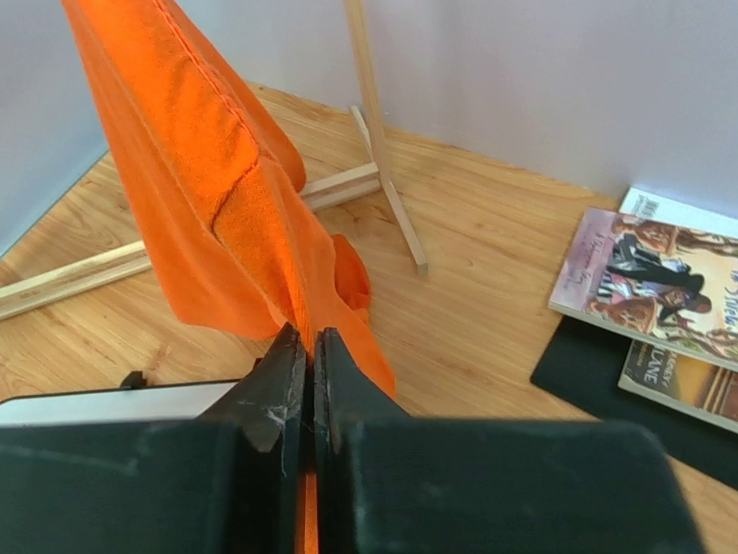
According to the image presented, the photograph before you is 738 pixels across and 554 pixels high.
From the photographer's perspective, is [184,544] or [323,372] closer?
[184,544]

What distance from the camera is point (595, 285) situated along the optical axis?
51.4 centimetres

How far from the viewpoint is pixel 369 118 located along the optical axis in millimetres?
544

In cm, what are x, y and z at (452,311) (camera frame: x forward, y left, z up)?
(55.7, -8.6, -3.6)

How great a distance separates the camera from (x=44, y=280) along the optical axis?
1.922ft

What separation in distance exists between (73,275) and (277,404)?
61.9cm

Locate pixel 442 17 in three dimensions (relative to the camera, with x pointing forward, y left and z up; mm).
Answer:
(531, -73, 263)

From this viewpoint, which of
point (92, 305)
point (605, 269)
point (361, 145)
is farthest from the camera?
point (361, 145)

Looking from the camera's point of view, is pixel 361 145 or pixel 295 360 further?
pixel 361 145

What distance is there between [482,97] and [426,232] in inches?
6.32

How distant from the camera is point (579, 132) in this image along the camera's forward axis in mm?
557

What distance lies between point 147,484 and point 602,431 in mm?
30

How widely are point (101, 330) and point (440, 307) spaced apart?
403 mm

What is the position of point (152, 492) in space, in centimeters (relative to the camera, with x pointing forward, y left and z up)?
(3.1, 1.4, -1.4)

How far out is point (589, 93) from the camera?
0.516m

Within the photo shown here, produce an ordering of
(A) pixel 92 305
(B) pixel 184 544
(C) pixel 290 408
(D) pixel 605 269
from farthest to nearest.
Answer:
(A) pixel 92 305 → (D) pixel 605 269 → (C) pixel 290 408 → (B) pixel 184 544

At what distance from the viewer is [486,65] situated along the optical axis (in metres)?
0.551

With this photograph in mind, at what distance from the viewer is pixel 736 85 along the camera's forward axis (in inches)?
17.40

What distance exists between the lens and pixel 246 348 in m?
0.560

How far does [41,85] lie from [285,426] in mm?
838

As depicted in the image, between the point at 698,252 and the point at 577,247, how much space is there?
0.342ft

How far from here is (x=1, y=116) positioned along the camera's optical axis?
67.2 centimetres

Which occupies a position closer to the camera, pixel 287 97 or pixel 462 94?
pixel 462 94
